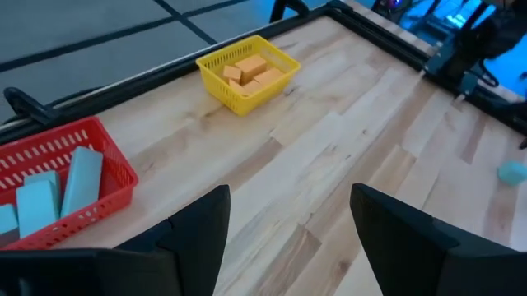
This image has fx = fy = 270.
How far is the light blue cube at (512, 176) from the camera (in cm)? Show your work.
Real span ≈ 4.5 cm
Edge pixels: (512, 161), (512, 185)
Span in the image = 185 - 161 = 24 px
Distance from the camera = focal length × real span / span in the image = 270 × 4.5 / 24 = 50.6 cm
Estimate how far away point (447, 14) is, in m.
2.537
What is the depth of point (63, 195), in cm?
30.4
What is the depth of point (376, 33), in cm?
72.8
